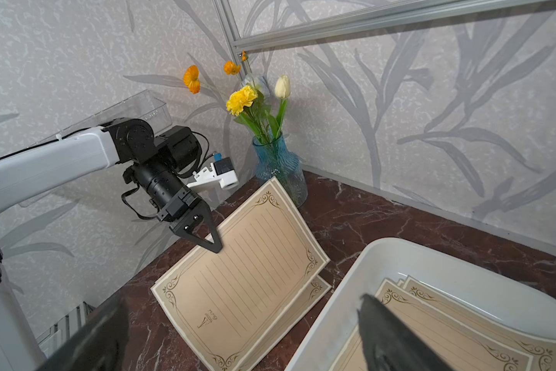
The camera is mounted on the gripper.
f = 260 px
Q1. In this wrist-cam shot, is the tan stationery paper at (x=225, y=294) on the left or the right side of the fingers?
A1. left

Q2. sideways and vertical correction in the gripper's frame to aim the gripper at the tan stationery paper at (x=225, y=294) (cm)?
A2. 3.0 centimeters to the left; 30.0 centimeters down

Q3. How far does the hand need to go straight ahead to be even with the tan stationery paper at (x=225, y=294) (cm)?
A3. 23.2 centimeters

